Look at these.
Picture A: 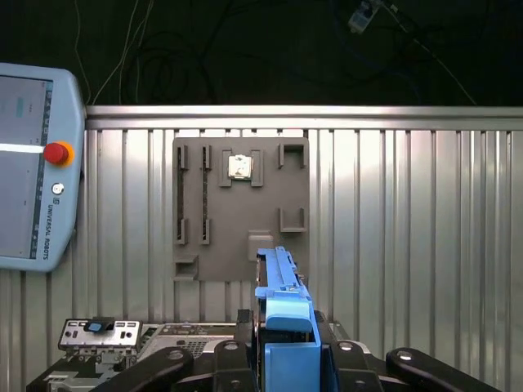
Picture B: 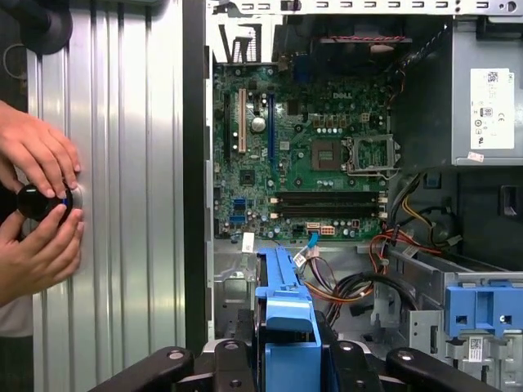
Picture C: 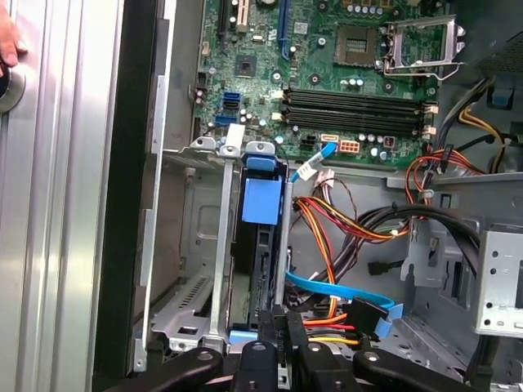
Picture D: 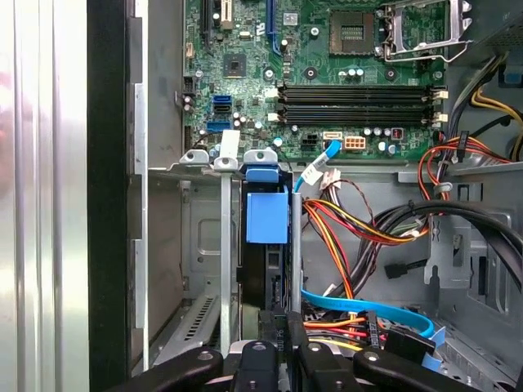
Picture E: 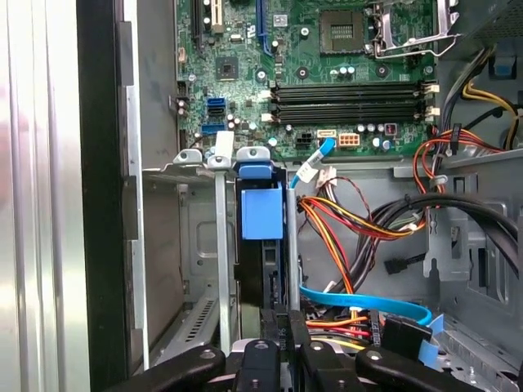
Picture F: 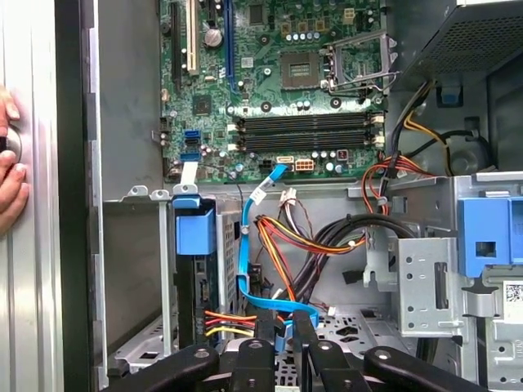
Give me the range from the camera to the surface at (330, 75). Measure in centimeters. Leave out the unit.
34.4
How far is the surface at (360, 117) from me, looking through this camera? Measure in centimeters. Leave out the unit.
33.9
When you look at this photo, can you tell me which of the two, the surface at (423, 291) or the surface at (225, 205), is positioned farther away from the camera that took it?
surface at (225, 205)
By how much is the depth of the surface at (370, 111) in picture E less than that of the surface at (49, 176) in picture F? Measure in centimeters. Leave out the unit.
10.3
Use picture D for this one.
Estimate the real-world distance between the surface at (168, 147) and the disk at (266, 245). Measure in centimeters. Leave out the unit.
14.8
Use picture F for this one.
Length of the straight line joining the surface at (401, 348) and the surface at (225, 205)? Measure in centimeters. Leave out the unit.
19.0
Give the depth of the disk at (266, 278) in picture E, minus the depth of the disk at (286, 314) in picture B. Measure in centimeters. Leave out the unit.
5.2
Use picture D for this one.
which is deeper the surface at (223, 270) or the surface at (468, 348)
surface at (468, 348)
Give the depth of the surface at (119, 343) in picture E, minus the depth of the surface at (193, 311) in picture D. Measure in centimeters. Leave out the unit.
-11.8
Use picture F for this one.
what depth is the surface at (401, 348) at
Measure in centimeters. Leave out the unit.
26.9
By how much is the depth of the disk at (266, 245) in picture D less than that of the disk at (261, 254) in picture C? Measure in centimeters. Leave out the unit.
2.7
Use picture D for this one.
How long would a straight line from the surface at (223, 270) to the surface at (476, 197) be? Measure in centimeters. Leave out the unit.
21.4
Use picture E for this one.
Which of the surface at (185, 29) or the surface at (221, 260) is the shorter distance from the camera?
surface at (221, 260)
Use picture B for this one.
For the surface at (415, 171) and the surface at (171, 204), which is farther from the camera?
surface at (171, 204)
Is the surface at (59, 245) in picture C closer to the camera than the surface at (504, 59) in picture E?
no
